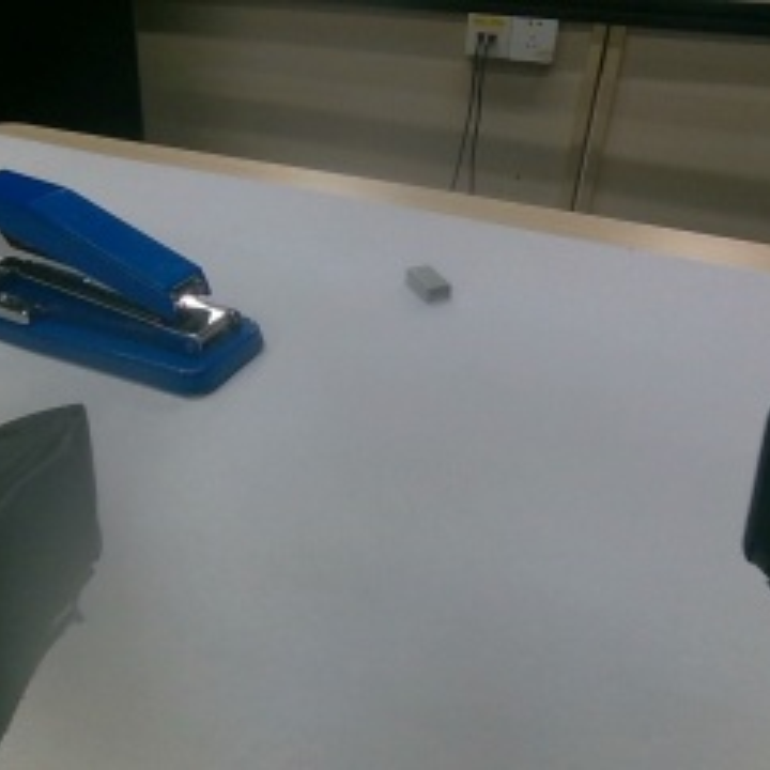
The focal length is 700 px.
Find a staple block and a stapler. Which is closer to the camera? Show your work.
Staple block: at (428, 283), depth: about 33.1 cm
Stapler: at (94, 296), depth: about 28.1 cm
Comparison: 28.1 < 33.1
Closer to the camera: stapler
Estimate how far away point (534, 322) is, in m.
0.317
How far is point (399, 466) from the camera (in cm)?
23.4
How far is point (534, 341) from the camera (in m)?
0.303
